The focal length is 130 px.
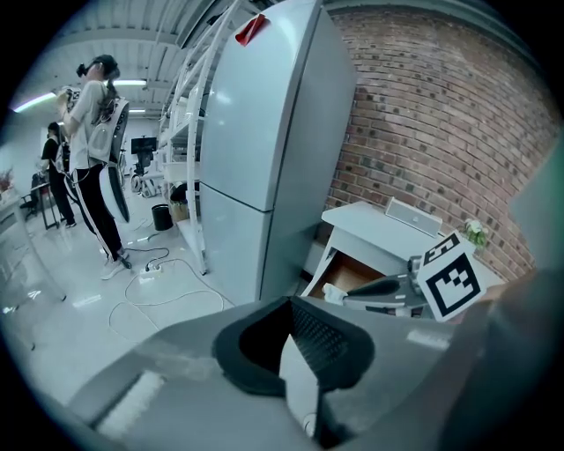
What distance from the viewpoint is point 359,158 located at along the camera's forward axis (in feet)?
2.152

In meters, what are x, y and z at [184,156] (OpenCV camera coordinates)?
(-1.128, -0.808, 1.167)

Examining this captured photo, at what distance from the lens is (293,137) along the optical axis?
1.113 feet

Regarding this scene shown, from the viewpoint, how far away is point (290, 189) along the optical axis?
0.440 metres

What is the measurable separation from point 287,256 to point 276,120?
578 millimetres

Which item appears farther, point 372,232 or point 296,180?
point 296,180

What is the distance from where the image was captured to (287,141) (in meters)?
0.329

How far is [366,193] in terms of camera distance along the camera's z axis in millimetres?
689

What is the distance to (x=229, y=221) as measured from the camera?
1.618 ft

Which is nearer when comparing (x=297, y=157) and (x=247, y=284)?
(x=297, y=157)

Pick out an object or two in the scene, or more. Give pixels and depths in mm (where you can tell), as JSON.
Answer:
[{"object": "person", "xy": [92, 132]}, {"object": "tall grey cabinet", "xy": [264, 150], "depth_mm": 316}]

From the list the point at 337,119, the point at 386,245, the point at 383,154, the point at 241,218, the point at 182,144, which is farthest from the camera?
the point at 182,144

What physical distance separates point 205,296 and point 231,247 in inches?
19.51

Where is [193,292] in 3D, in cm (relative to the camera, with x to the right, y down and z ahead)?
(-60.9, 42.9, 72.5)

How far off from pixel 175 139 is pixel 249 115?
49.69 inches

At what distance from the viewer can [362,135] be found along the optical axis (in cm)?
60.4

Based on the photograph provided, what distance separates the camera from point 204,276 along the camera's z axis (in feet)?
2.838

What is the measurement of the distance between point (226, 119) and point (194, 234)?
26.34 inches
